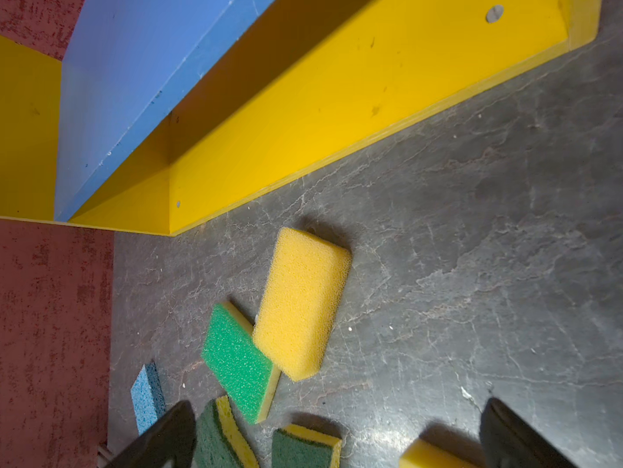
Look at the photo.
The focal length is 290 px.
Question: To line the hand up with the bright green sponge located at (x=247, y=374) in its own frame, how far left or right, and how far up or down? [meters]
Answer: left by 0.089 m, down by 0.146 m

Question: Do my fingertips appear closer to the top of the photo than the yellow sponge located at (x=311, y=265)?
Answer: no

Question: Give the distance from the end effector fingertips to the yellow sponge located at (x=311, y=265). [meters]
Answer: approx. 0.156 m

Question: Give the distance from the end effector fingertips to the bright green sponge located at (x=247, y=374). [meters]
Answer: approx. 0.228 m

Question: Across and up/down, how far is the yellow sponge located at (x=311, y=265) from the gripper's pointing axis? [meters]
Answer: left by 0.020 m, down by 0.029 m

